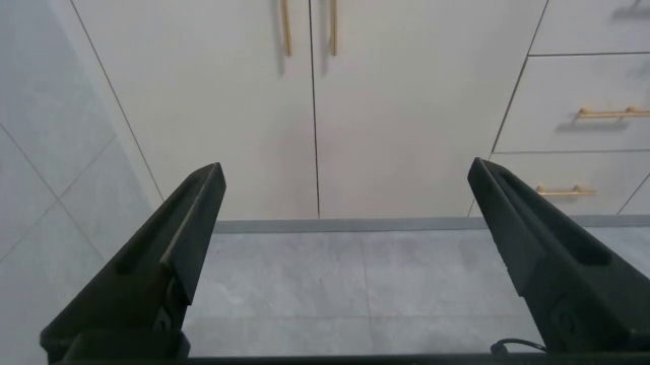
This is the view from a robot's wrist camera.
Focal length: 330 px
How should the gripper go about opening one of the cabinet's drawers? Close the fingers around the drawer's bar handle and pull it gently straight out.
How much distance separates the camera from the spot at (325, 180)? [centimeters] 82.9 centimeters
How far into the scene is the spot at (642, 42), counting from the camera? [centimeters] 60.4 centimeters
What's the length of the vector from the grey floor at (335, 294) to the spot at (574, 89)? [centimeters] 71.4 centimeters
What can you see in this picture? Two dark gripper fingers are open over a grey tiled floor, facing white cabinets with doors, drawers and slim gold-toned handles.
